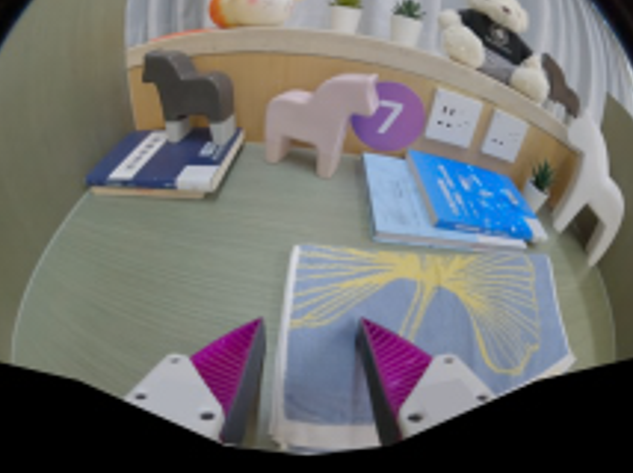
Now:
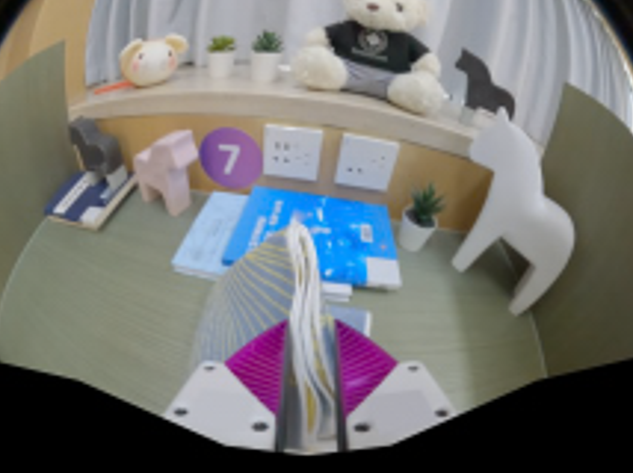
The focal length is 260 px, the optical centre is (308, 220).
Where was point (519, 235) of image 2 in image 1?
[598, 202]
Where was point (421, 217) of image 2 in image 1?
[538, 186]
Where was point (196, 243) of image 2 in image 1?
[390, 207]
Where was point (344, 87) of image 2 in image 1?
[480, 67]
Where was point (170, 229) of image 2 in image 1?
[332, 192]
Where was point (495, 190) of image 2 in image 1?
[584, 167]
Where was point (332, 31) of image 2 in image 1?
[464, 16]
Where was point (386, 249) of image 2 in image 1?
[528, 211]
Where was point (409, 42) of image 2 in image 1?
[520, 42]
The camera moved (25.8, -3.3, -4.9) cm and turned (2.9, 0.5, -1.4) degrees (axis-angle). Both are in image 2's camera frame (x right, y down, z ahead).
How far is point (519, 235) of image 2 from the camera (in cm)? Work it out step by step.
In image 1: (598, 202)
Lens distortion: too large to triangulate
Estimated depth ≈ 28.0 cm
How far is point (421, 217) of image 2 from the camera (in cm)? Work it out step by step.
In image 1: (538, 186)
Lens distortion: too large to triangulate
Estimated depth ≈ 39.5 cm
